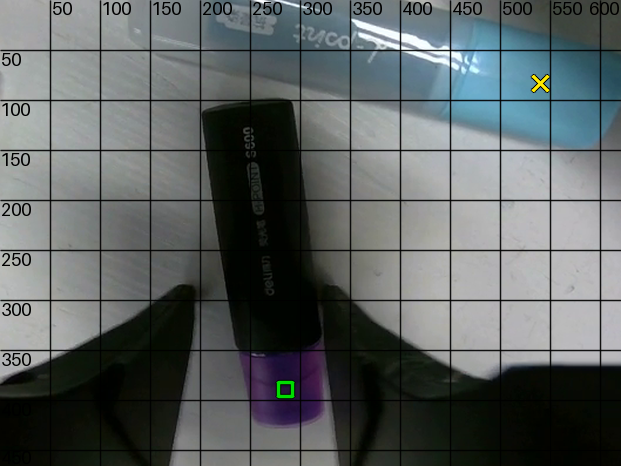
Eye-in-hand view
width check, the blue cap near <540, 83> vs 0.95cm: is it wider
yep
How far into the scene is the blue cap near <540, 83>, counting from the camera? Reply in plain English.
From the look of it, the blue cap near <540, 83> is 10.7cm from the camera.
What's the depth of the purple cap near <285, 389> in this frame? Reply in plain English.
The camera sees the purple cap near <285, 389> at a depth of 14.8cm.
